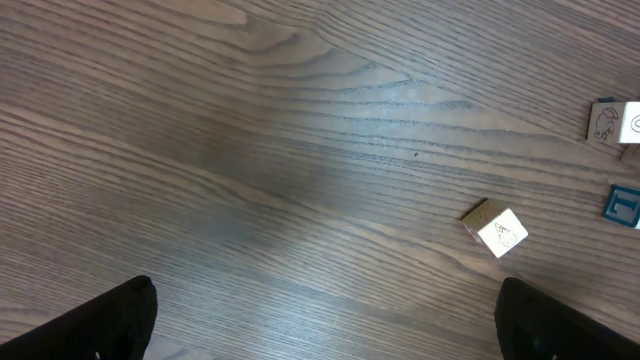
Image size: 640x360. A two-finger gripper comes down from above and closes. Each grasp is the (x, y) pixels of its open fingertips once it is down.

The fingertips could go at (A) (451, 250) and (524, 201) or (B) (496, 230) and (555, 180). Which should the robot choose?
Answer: A

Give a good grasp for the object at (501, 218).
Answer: [[461, 244], [511, 204]]

